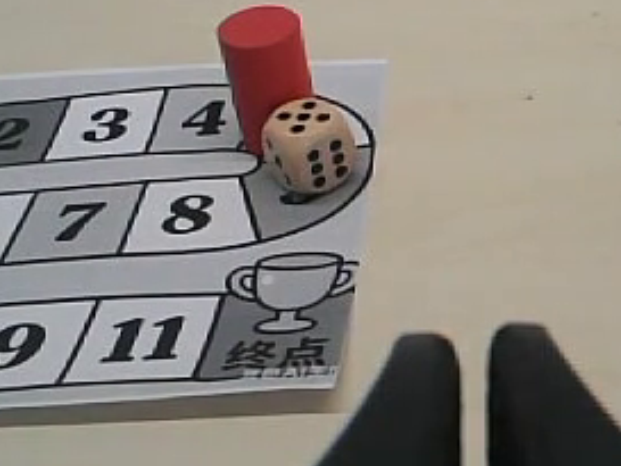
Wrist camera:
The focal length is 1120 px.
**Question:** Please work out how wide the die located at (310,151) is.
**Answer:** 3.7 centimeters

**Question:** Please tell me the depth of the board as seen from the camera.
**Answer:** 44.2 centimeters

**Question:** distance from camera to the die located at (310,151)?
**Answer:** 43.6 centimeters

